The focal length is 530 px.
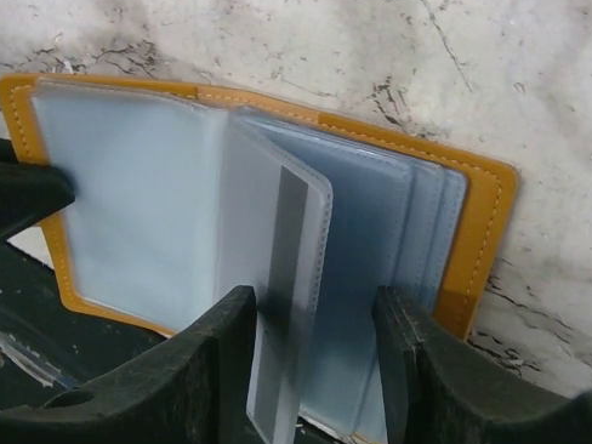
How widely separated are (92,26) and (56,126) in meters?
0.04

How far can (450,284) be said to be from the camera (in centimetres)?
14.4

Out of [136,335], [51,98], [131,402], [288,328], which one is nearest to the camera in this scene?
[131,402]

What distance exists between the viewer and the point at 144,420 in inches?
2.54

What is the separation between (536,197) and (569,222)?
0.40 inches

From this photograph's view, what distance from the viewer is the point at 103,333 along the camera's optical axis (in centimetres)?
25.5

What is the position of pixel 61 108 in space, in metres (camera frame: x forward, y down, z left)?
(0.170, -0.035, 0.072)

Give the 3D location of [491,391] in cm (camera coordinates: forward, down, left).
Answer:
(7.2, 2.4, -2.8)

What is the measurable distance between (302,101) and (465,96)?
0.05 m

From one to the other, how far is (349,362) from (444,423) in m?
0.11

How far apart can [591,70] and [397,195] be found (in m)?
0.05

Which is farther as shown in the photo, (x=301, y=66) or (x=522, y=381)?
(x=301, y=66)

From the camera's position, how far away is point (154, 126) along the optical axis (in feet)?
0.56

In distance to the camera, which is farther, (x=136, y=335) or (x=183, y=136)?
(x=136, y=335)

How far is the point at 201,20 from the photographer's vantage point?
16.8 centimetres

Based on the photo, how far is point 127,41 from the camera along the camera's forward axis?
0.19 metres

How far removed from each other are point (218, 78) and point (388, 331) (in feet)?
0.33

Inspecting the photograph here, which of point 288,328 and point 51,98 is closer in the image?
point 288,328

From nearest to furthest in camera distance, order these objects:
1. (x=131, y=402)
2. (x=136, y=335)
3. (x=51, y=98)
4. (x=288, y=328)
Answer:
1. (x=131, y=402)
2. (x=288, y=328)
3. (x=51, y=98)
4. (x=136, y=335)

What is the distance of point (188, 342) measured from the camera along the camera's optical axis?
10.1 cm

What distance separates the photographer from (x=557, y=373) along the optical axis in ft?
0.46

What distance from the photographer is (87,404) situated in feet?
0.23

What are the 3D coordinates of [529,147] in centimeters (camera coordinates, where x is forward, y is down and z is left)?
(12.6, -1.8, -5.8)
